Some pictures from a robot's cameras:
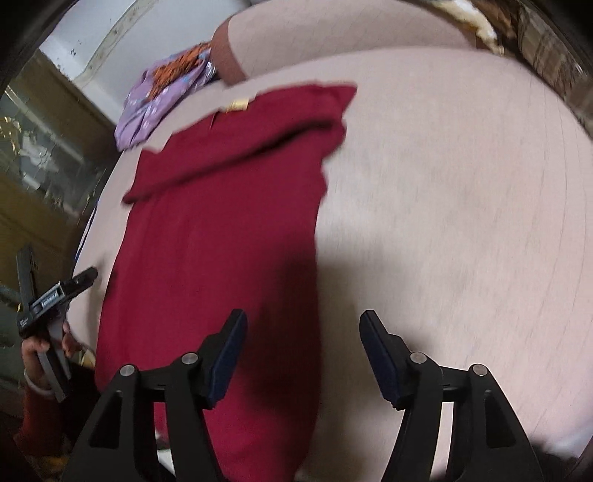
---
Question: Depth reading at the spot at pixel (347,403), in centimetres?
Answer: 12.8 cm

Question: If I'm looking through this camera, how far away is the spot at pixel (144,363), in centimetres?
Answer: 18.0 cm

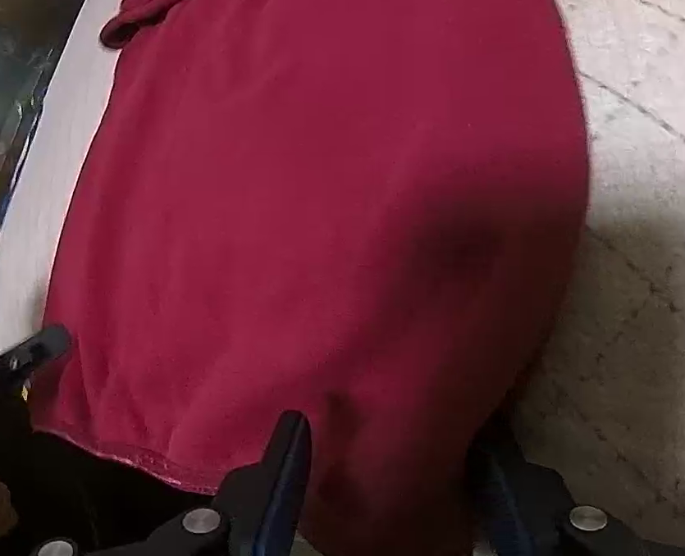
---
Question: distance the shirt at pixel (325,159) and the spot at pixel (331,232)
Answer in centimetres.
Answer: 3.1 cm

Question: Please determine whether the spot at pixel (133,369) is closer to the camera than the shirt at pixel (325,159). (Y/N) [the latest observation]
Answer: N

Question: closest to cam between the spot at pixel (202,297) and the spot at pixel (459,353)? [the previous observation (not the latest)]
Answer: the spot at pixel (459,353)

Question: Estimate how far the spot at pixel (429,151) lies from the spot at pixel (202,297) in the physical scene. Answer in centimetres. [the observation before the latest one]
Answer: 26.3 cm

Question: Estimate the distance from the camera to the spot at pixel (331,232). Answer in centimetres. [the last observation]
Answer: 15.6 cm

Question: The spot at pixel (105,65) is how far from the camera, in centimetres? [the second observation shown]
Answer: 48.2 cm

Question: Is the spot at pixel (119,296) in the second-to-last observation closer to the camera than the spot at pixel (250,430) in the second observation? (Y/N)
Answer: N

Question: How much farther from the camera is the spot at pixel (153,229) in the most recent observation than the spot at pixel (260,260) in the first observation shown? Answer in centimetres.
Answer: 5.0 cm

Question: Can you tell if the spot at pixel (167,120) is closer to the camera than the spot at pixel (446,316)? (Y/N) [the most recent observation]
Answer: N

